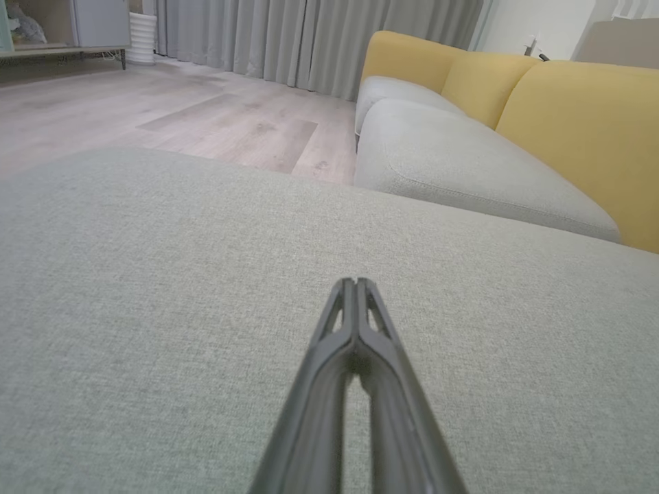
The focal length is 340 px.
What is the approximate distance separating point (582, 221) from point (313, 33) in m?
3.328

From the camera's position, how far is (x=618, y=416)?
0.180 meters

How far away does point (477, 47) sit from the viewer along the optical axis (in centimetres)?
287.0

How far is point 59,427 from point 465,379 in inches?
7.76

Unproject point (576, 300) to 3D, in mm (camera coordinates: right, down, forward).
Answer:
(212, 46, 269)

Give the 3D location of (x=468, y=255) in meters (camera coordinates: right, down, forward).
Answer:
(0.130, 0.008, 0.305)

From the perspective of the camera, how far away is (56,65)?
223.3 cm

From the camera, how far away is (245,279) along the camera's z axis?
0.744 feet

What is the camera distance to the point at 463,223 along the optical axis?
14.89 inches

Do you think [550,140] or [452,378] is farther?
[550,140]

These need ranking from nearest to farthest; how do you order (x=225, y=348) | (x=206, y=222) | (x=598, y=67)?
(x=225, y=348)
(x=206, y=222)
(x=598, y=67)

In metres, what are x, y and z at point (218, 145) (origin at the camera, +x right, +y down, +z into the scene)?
(-0.499, -0.461, 1.565)

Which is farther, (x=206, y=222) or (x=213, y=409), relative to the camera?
(x=206, y=222)

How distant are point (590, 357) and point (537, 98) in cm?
134.2

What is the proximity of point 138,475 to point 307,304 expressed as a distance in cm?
11.8

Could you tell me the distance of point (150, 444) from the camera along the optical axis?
13.8 cm

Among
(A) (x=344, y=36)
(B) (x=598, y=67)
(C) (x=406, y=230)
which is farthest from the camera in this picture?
(A) (x=344, y=36)

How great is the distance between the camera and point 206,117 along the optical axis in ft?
6.250

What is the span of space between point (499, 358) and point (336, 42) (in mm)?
3663

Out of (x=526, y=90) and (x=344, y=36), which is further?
(x=344, y=36)

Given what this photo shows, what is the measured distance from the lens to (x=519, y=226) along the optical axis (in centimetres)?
42.2

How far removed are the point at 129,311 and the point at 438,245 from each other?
250 mm

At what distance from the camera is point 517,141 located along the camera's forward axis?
4.266 feet
